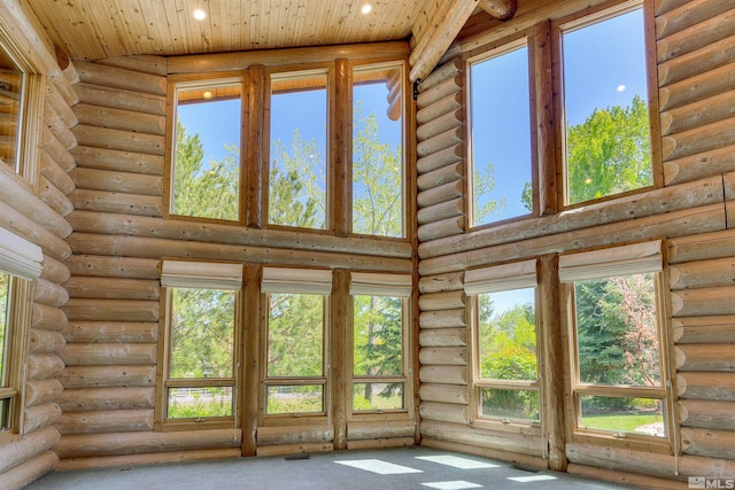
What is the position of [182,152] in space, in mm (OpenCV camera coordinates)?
(-2338, -1172, 7199)

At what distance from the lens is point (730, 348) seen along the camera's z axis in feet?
16.4

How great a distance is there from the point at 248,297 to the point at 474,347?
2.90 meters

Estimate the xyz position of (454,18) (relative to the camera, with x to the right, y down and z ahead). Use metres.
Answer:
(1.03, -2.68, 6.77)

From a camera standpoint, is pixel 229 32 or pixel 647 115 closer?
pixel 647 115

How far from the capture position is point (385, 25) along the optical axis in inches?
305

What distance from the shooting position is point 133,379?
6461 mm

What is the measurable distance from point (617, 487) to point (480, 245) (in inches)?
121

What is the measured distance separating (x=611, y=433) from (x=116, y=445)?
5.27m

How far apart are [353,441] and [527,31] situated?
558 centimetres

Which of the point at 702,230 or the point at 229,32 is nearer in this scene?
the point at 702,230

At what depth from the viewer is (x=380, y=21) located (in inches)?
299

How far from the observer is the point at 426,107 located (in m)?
8.19

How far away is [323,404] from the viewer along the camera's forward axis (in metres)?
7.32

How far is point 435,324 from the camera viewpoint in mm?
7664

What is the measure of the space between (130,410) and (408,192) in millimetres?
4523

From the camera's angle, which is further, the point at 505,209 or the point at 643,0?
the point at 505,209

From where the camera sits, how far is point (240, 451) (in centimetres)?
679

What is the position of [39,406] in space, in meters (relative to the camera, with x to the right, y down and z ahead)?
(-3.21, 1.58, 5.59)

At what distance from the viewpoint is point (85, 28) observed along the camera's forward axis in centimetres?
603

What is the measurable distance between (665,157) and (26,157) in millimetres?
6149
